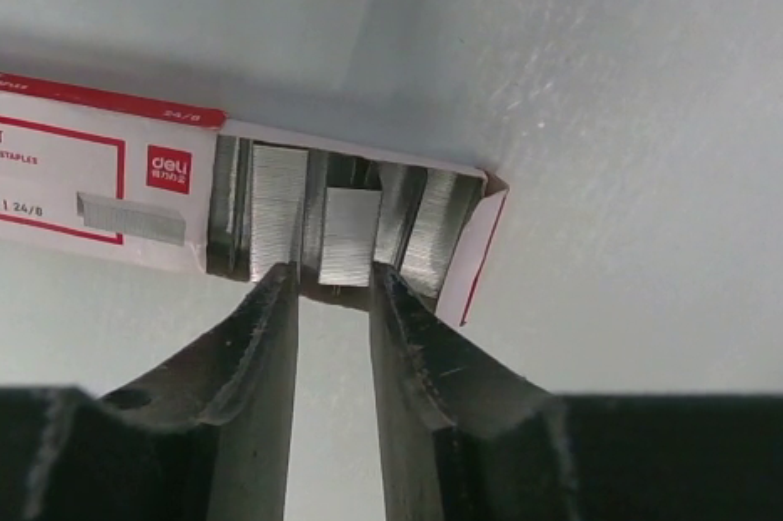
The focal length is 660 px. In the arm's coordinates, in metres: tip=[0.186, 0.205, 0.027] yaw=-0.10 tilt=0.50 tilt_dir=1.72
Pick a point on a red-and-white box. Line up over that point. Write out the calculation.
Red-and-white box: pixel (46, 159)
Where the gripper would land: (335, 265)
Error right in the picture ≈ -0.064 m
Error up in the picture ≈ 0.026 m
Picture right, in the arm's axes = (cos(yaw), sin(yaw)) = (cos(-0.10), sin(-0.10)) = (0.995, -0.100)
Picture up, in the arm's axes = (-sin(yaw), cos(yaw)) = (0.100, 0.995)
Move = error right × picture right + error up × picture up = -0.064 × (0.995, -0.100) + 0.026 × (0.100, 0.995) = (-0.061, 0.032) m
New position = tip + move = (0.186, 0.205) + (-0.061, 0.032) = (0.125, 0.237) m
Length of the move = √((-0.061)² + 0.032²) = 0.069 m
Lined up to begin with (within 0.02 m)? 0.069 ≥ 0.02, so no
